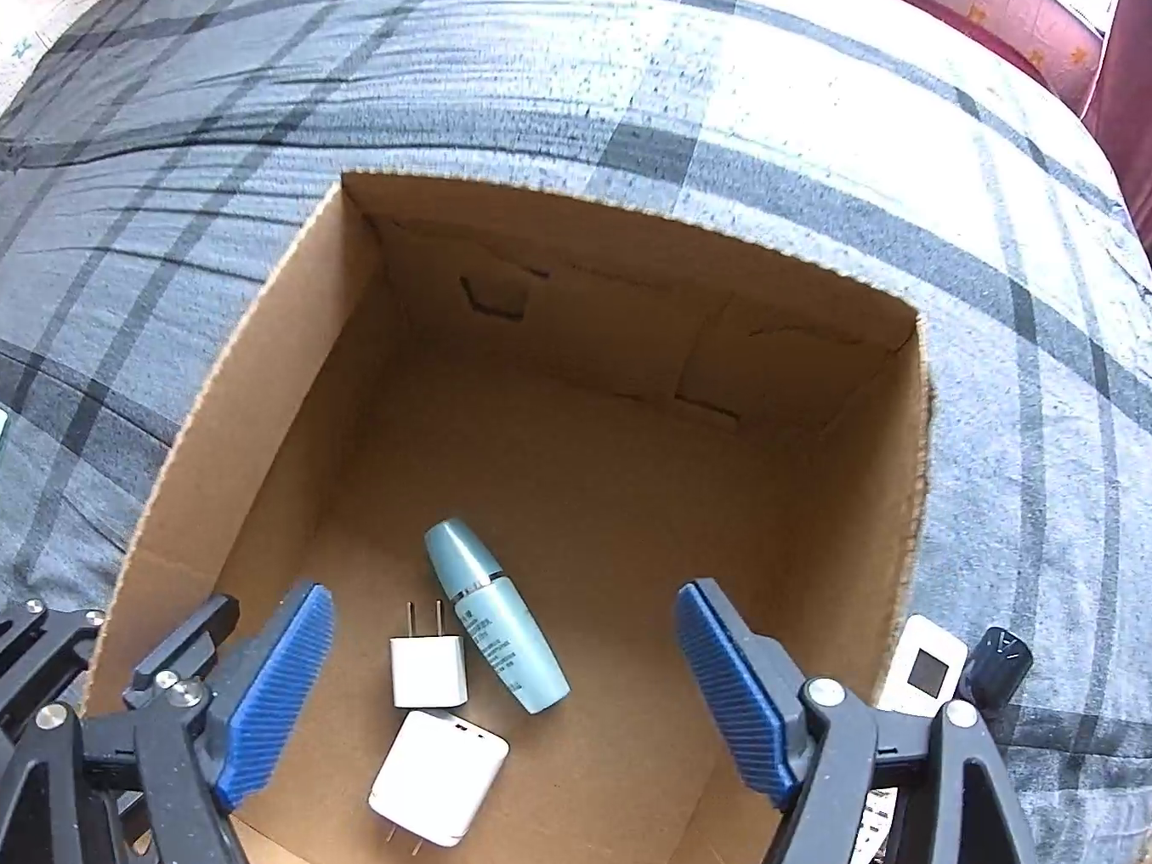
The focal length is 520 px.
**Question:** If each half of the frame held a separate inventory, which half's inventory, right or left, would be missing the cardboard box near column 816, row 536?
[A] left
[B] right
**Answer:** [A]

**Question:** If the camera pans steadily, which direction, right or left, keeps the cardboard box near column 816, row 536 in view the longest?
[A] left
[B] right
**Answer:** [B]

